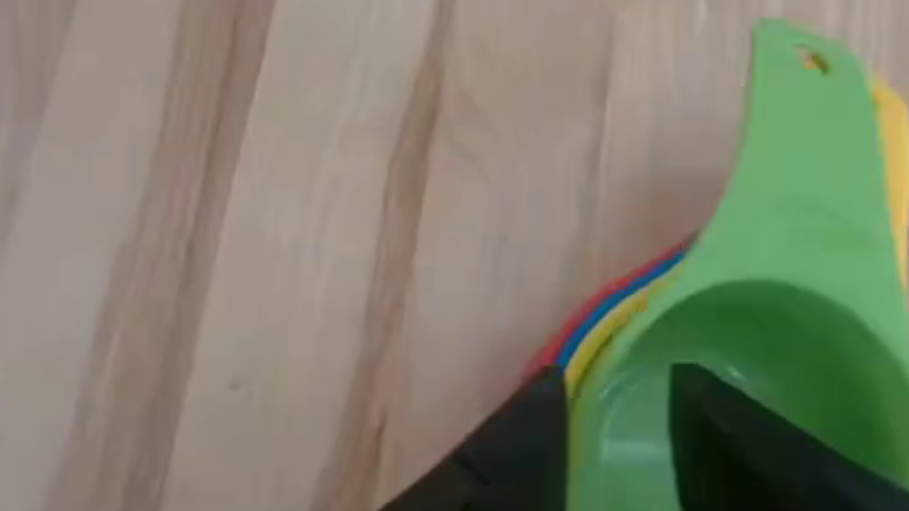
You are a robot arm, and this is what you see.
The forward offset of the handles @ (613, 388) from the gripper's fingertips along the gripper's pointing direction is 10mm.
